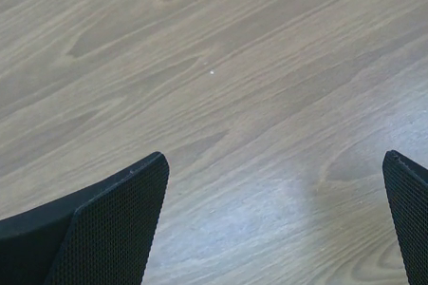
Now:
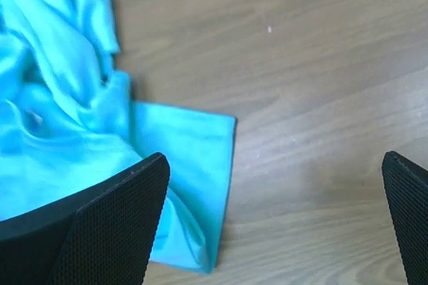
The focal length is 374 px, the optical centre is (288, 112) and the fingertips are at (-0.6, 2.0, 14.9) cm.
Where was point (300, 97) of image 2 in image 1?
[247, 126]
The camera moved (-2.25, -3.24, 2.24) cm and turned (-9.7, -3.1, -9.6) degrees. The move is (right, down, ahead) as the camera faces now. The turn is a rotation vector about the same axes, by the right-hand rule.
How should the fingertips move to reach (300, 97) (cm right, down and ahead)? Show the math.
In image 1: (247, 126)
Lens distortion: small
With the camera's turn undone = (247, 126) rotated by (9.7, 3.1, 9.6) degrees = (271, 57)
Parallax in y = 57 - 97 = -40 px
Pixels from centre = 57 - 112 = -55 px
Depth = (focal length * move down - pixels from centre * move ahead) / parallax = (374 * (-3.24) - (-55) * 2.24) / (-40) = (-1211.76 - (-123.2)) / (-40) = -1088.56 / (-40) = 27.2 cm
Right of the camera = (x - centre x) * depth / focal length = (300 - 288) * 27.2 / 374 = 0.9 cm
Down from the camera = (y - centre y) * depth / focal length = (97 - 112) * 27.2 / 374 = -1.1 cm
Offset = (right, down, depth) - fingertips = (0.9, -1.1, 27.2) - (-0.6, 2.0, 14.9) = (1.5, -3.1, 12.3) cm
Between the fingers? no
